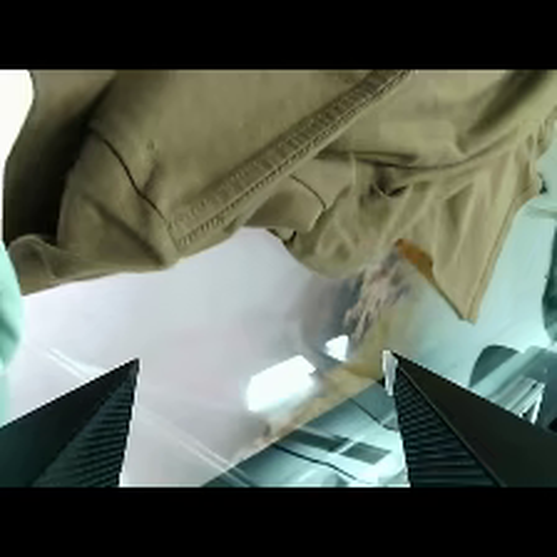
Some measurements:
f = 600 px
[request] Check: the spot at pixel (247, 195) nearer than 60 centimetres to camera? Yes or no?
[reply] yes
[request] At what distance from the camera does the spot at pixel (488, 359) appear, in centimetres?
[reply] around 76.3 centimetres
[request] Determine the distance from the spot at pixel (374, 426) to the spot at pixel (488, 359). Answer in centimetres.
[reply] around 27.6 centimetres
